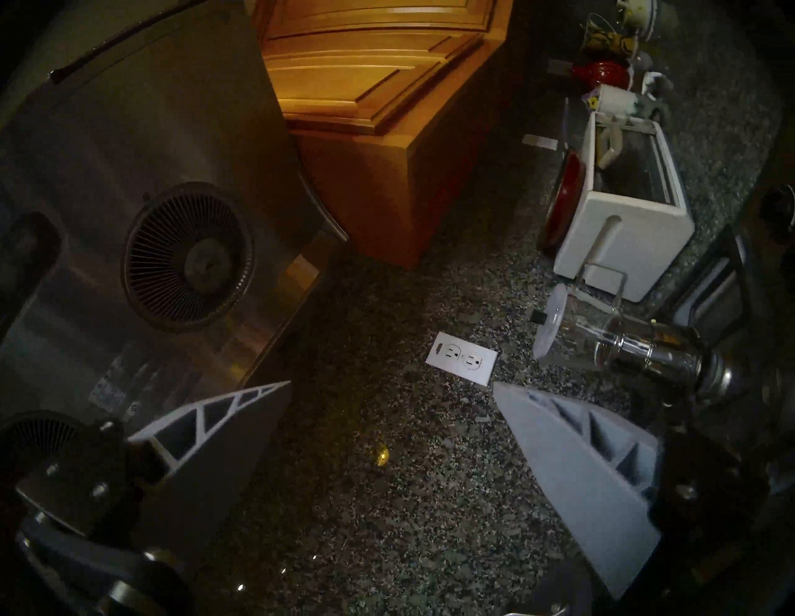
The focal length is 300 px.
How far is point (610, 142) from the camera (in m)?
0.478
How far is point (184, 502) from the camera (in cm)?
5.7
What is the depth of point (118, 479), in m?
0.046
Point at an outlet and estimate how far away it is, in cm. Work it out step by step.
Pixel: (461, 357)
Edges: (431, 348), (493, 370)
Apparent size = sqrt((493 - 431)^2 + (370 - 348)^2) = 66 px
Real size ≈ 11.4 cm
Distance = focal length * real size / apparent size = 300 * 11.4 / 66 = 51.8 cm
